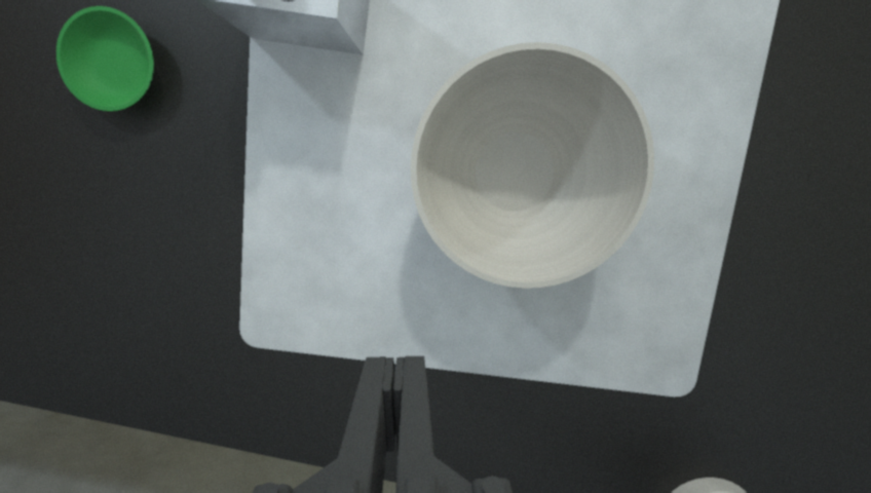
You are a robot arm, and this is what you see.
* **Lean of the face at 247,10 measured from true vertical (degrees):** 0
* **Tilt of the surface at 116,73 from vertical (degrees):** 90
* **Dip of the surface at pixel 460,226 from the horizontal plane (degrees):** 56
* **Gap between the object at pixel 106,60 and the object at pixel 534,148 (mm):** 223
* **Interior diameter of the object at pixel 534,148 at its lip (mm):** 149
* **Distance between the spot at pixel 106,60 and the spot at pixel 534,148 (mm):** 357
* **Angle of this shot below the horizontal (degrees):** 81
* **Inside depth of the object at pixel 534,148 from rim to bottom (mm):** 75
